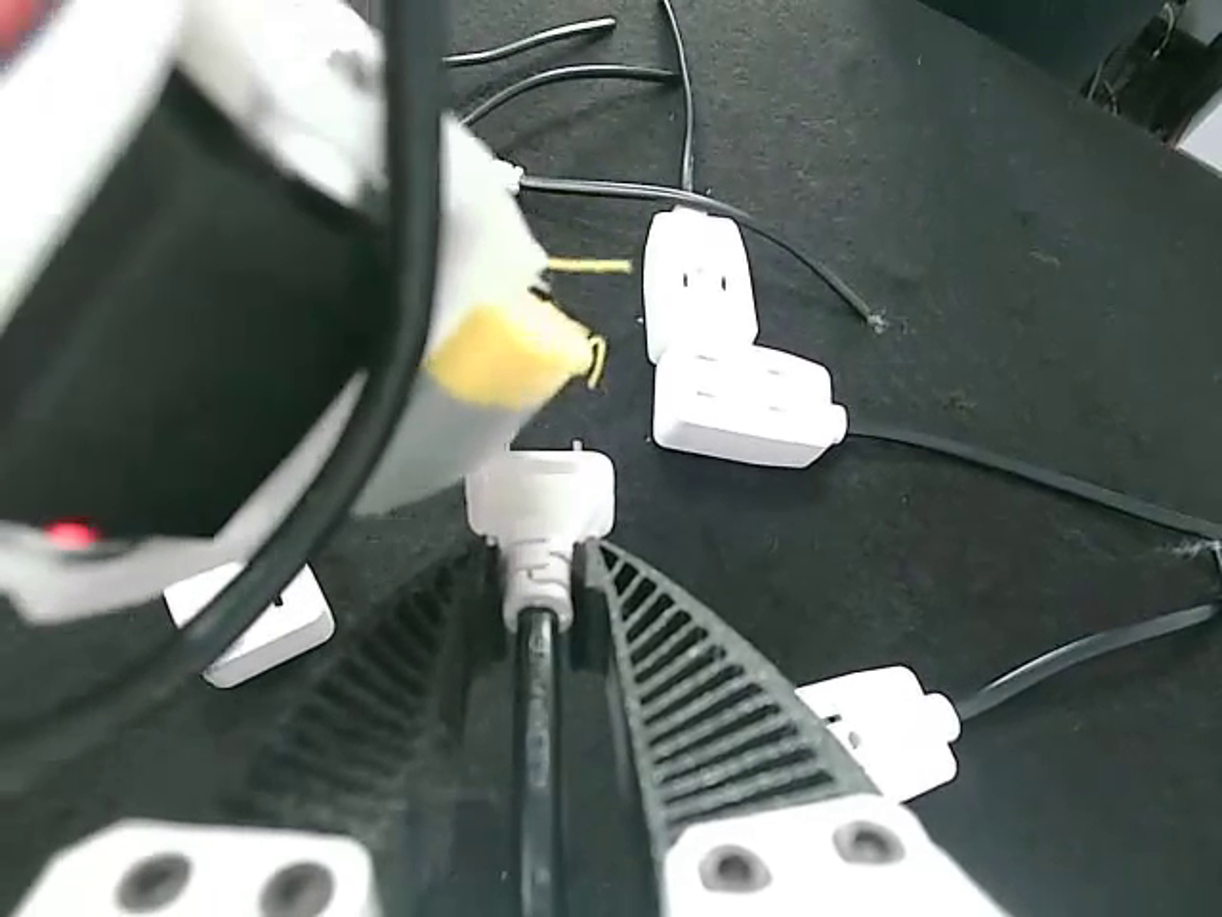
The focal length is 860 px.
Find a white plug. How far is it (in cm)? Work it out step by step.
Position in the image: (694, 272)
Opposite edges: (644, 288), (749, 272)
Apparent size = sqrt((749 - 644)**2 + (288 - 272)**2) = 106 px
Actual size ~ 3.3 cm
Distance = focal length * actual size / apparent size = 860 * 3.3 / 106 = 26.8 cm
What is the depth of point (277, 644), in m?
0.195
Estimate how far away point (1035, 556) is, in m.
0.258
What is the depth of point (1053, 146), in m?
0.352
